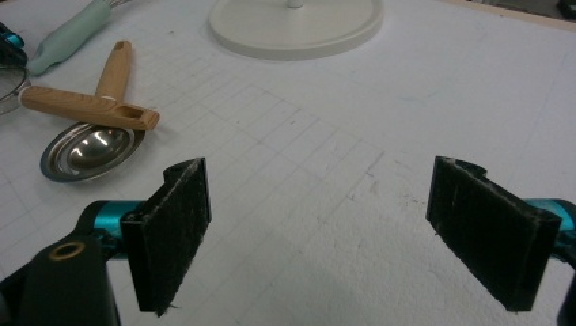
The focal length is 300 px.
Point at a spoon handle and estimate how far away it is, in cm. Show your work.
Position in the image: (94, 110)
Opposite edges: (86, 121), (91, 95)
Apparent span = √((91 - 86)² + (121 - 95)²) = 26 px
Real span ≈ 2.0 cm
Distance from the camera = focal length · real span / apparent span = 300 · 2.0 / 26 = 23.1 cm
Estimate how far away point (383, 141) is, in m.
0.216
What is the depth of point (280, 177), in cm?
20.1
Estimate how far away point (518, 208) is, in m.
0.065
